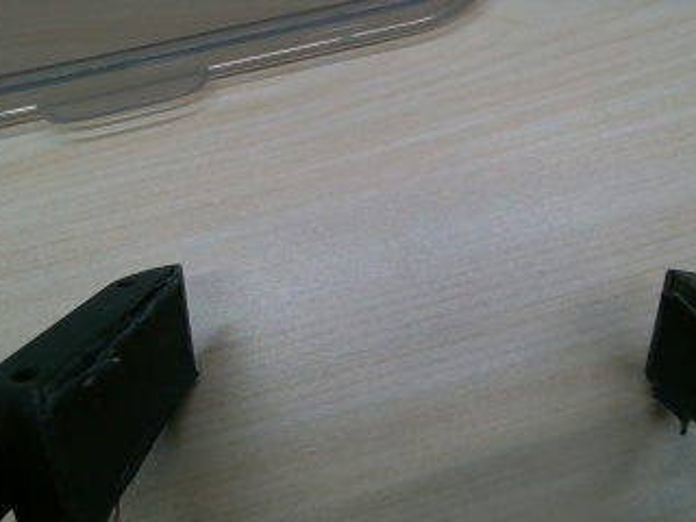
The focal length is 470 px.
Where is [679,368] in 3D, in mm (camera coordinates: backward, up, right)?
(-74, -18, 55)

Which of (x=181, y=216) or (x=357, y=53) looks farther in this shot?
(x=357, y=53)

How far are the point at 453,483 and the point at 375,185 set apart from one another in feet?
0.228

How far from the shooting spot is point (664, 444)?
0.290ft

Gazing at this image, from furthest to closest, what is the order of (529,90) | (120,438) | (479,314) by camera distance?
(529,90), (479,314), (120,438)

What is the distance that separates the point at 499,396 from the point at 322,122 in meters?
0.082

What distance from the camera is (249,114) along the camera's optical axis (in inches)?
5.14

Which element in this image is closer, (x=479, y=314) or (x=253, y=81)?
(x=479, y=314)

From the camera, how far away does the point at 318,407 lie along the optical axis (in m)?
0.097

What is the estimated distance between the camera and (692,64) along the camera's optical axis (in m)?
0.130

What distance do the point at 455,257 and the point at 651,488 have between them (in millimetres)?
59

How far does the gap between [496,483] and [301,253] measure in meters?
0.064

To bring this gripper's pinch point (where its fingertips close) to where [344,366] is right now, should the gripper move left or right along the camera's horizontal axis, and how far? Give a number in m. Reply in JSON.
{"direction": "left", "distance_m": 0.017}

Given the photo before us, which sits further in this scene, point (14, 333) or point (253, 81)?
point (253, 81)

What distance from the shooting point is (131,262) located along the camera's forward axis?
113 mm

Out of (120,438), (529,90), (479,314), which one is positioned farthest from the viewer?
(529,90)

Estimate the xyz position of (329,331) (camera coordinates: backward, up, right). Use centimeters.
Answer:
(-10.3, -1.5, -0.4)

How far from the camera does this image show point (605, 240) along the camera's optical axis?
0.108 metres

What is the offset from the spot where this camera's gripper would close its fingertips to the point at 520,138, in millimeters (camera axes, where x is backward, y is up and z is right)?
(-10, 40, 29)

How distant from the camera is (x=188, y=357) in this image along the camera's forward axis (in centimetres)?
9.6

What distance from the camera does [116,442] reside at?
6.9 cm

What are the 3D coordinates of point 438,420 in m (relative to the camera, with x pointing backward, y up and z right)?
(-0.094, -0.032, 0.018)

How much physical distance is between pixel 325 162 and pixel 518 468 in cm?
8.3

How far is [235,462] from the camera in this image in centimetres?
9.3

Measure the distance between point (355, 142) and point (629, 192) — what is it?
7.1 cm

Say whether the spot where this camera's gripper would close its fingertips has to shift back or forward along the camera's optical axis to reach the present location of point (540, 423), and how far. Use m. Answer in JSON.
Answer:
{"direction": "back", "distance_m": 0.021}

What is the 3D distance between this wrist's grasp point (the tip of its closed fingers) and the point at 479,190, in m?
0.030
